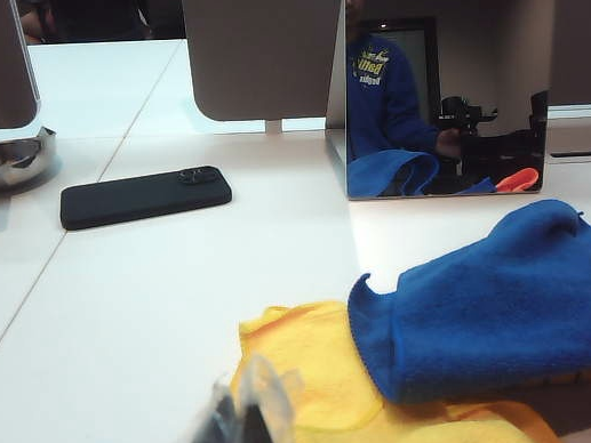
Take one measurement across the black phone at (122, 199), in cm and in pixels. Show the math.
Physical size ~ 16.2 cm
Endpoints: (60, 210), (227, 182)
Size in pixels = sqrt((227 - 60)**2 + (210 - 182)**2) = 169 px
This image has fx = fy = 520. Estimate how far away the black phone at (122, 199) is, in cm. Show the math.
Distance = focal length * physical size / size in pixels = 520 * 16.2 / 169 = 49.8 cm
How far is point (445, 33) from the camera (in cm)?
49.6
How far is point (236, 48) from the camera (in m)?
0.639
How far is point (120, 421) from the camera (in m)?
0.289
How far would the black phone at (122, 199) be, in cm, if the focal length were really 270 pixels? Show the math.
Distance = focal length * physical size / size in pixels = 270 * 16.2 / 169 = 25.9 cm
